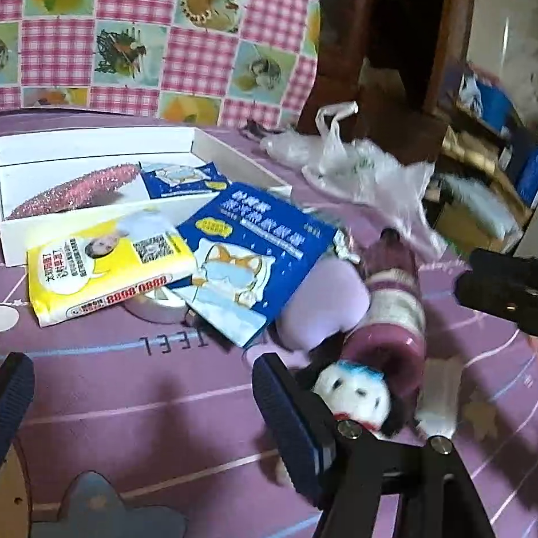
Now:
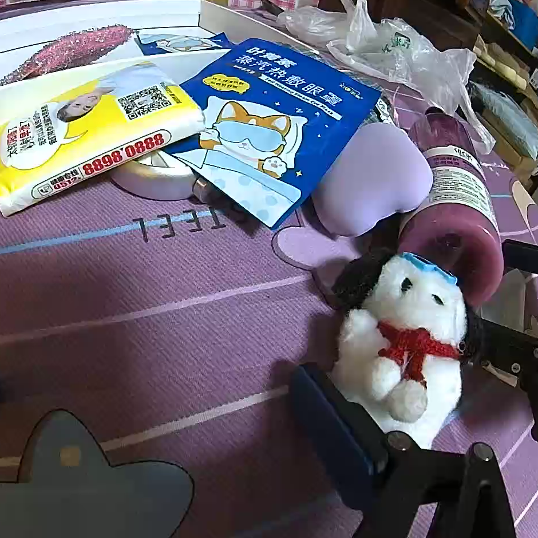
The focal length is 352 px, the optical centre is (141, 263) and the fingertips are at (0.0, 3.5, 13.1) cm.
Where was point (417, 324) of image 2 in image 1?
[341, 410]
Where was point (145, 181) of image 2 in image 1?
[149, 309]
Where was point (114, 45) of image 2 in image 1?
[124, 182]
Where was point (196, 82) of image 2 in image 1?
[189, 224]
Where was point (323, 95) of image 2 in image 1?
[289, 236]
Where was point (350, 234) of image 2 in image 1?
[303, 349]
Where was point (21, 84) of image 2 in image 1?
[54, 217]
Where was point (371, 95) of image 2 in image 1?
[328, 232]
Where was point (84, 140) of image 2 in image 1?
[108, 277]
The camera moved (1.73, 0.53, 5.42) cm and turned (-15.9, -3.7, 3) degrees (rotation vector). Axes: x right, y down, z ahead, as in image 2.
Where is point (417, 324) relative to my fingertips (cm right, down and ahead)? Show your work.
Same point in image 1: (341, 410)
Lens distortion: too large to triangulate
Depth ~ 8.6 cm
Right of the camera ~ 8.8 cm
Down from the camera ~ 2.0 cm
From the fingertips = (right, down, depth) - fingertips = (8.8, 2.0, 8.6) - (0.0, 3.5, 13.1) = (8.8, -1.5, -4.5) cm
Between the fingers? no
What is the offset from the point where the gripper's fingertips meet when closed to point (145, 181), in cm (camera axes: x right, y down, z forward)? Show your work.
Same point in image 1: (149, 309)
Lens distortion: small
Without the rotation = (149, 309) rotated by (15.9, 3.7, -3) degrees = (172, 210)
Disparity in y = 210 - 181 = 29 px
Pixels from centre = 210 - 263 = -53 px
Depth = (focal length * move down - pixels from centre * move ahead) / disparity = (352 * 0.53 - (-53) * 5.42) / 29 = (186.56 - (-287.26)) / 29 = 473.82 / 29 = 16.3 cm
Right of the camera = (x - centre x) * depth / focal length = (145 - 141) * 16.3 / 352 = 0.2 cm
Down from the camera = (y - centre y) * depth / focal length = (181 - 263) * 16.3 / 352 = -3.8 cm
From the fingertips = (right, down, depth) - fingertips = (0.2, -3.8, 16.3) - (0.0, 3.5, 13.1) = (0.2, -7.3, 3.2) cm
Between the fingers? no
